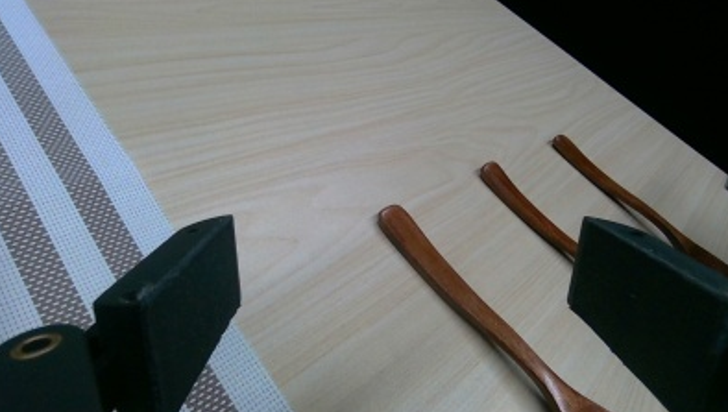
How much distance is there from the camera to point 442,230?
0.216 m

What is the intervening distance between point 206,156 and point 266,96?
6.2 cm

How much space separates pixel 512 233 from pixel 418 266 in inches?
2.98

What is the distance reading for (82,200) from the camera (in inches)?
6.21

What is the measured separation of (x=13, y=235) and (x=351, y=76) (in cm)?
20.8

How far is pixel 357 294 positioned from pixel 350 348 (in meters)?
0.024

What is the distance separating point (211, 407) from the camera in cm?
12.8

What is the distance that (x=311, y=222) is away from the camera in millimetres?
189

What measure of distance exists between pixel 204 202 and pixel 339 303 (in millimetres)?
74

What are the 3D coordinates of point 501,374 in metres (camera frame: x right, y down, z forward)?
(0.060, 0.073, 0.172)

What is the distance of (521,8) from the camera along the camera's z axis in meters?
0.585

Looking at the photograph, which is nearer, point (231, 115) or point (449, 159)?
point (231, 115)

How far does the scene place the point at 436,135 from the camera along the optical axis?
0.271m

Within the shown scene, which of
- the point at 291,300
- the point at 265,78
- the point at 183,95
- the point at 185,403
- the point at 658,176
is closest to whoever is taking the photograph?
the point at 185,403

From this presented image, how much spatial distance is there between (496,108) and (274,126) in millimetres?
193

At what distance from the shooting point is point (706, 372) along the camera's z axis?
62 millimetres

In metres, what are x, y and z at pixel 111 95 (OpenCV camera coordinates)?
(-0.123, -0.054, 0.197)

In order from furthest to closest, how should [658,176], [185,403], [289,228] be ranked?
1. [658,176]
2. [289,228]
3. [185,403]

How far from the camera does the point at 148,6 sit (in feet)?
0.833

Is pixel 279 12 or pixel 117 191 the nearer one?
pixel 117 191

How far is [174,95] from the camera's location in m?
0.212

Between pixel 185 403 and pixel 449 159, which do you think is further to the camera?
pixel 449 159

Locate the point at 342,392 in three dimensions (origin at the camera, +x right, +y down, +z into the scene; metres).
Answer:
(-0.008, 0.068, 0.145)
